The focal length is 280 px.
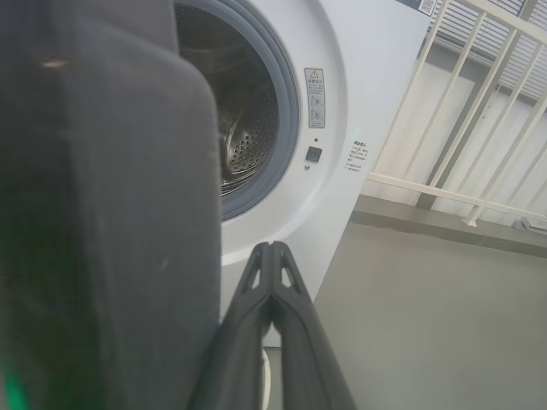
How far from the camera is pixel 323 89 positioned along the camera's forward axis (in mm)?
414

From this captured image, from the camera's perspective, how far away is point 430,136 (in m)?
1.49

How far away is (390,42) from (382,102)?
3.00 inches

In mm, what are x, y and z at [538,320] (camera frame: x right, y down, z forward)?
(1063, 460, 1047)

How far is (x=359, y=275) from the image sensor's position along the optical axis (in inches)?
40.20

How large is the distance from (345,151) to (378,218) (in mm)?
1129

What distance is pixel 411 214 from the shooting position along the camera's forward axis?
160.2 cm

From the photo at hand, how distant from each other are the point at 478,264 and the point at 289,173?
4.630ft

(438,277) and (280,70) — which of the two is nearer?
(280,70)

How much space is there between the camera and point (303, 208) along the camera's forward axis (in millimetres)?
485

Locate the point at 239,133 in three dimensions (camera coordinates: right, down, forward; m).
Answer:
(-0.089, -0.188, 0.765)

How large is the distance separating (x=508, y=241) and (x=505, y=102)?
0.81 meters

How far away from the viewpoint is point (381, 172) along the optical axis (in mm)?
1525

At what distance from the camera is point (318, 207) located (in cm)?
47.4

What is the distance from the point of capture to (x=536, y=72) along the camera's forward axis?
130.6cm

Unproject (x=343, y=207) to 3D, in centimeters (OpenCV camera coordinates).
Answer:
(11.9, 0.5, 48.1)

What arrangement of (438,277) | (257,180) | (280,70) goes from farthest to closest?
(438,277) > (257,180) > (280,70)

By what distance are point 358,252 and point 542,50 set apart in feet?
4.20

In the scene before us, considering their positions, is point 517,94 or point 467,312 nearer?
point 467,312

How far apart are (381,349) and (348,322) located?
0.11 meters

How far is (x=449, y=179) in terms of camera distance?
1618 mm

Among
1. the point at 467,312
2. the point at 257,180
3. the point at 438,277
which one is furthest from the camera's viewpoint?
the point at 438,277

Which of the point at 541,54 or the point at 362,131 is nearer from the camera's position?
the point at 362,131
